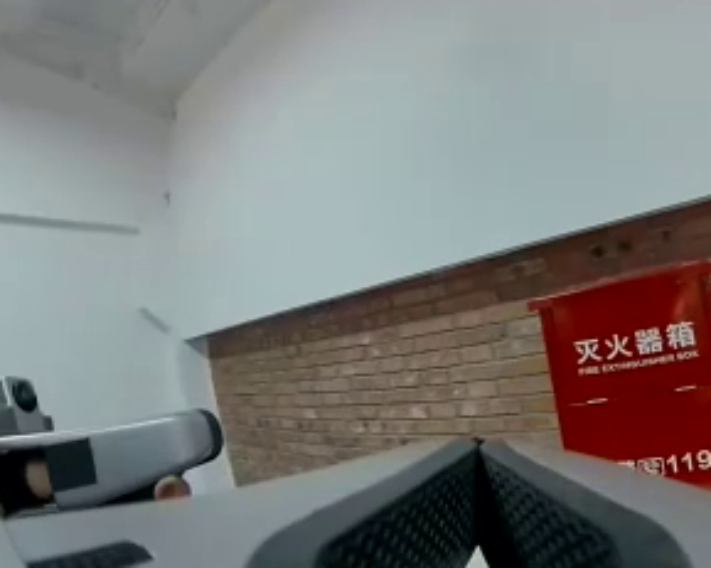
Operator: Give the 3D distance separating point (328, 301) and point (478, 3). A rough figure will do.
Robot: About 1.2m
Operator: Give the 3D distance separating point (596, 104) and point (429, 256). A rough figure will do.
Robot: About 0.6m
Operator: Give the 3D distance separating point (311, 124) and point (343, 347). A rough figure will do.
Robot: About 0.9m
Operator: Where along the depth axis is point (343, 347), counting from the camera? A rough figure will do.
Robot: About 1.6m
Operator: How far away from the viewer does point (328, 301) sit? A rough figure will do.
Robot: About 1.5m
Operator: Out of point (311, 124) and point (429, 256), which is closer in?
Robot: Point (429, 256)
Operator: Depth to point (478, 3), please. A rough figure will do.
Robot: About 1.0m
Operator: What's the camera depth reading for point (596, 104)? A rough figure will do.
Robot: About 0.7m
